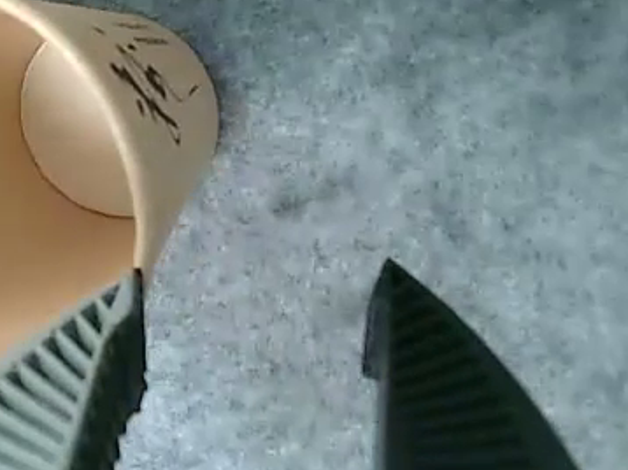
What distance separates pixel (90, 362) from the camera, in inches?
approx. 4 in
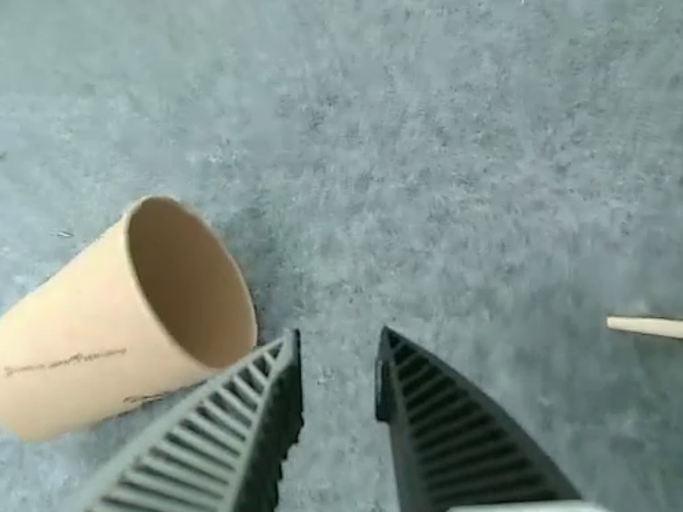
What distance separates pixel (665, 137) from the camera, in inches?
approx. 9 in
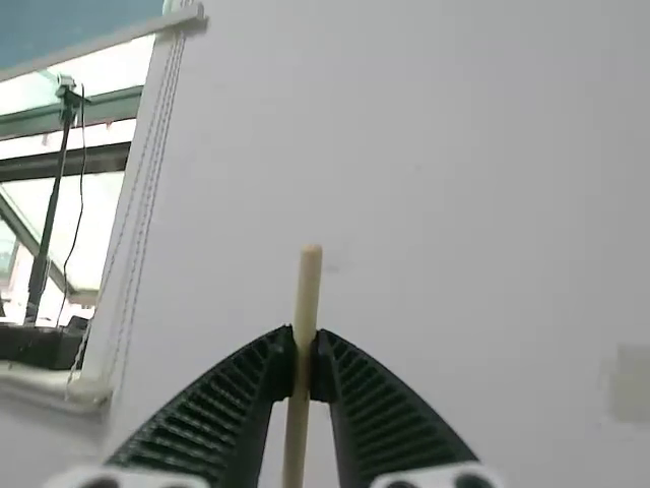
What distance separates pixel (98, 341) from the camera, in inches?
approx. 24 in
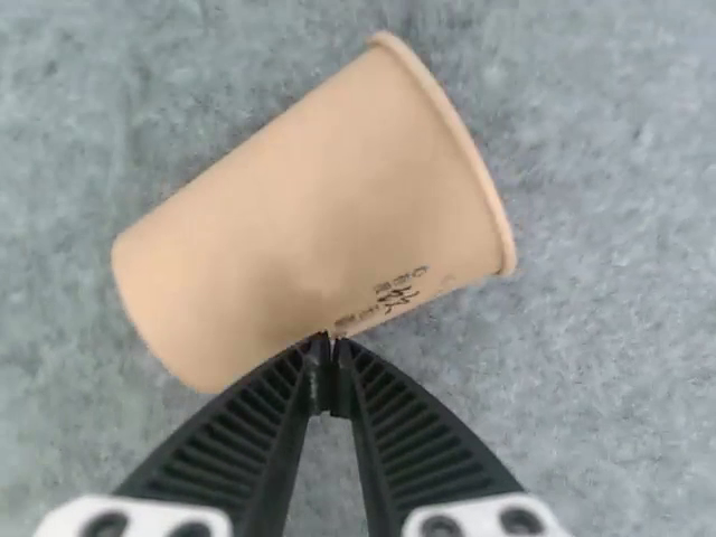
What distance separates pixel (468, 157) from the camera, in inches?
approx. 4 in
